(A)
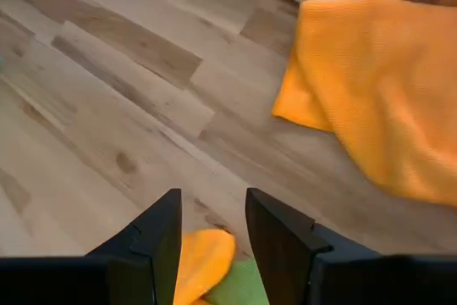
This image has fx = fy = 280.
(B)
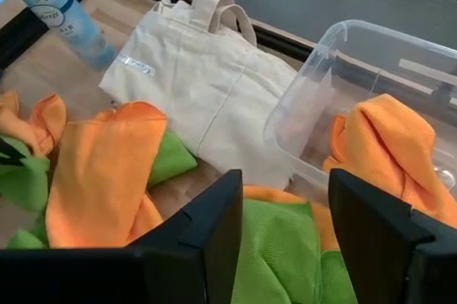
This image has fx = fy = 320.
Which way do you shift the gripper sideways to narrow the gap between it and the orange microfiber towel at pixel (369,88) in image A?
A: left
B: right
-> B
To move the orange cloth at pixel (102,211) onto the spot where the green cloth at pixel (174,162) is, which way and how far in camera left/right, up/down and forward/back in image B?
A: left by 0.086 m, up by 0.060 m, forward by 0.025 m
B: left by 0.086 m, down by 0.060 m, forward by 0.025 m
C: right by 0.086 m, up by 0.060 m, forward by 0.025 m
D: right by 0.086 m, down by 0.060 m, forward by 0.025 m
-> C
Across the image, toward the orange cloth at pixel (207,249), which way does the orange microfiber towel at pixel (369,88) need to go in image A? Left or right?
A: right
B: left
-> B
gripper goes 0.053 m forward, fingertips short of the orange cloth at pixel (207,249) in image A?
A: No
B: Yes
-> B
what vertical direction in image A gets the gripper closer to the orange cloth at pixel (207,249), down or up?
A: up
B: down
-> B
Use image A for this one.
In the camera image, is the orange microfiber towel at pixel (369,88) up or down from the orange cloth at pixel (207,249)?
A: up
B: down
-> A
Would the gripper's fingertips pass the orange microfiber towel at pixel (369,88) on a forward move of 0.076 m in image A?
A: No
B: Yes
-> A
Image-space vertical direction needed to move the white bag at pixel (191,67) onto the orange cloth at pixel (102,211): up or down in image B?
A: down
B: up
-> A
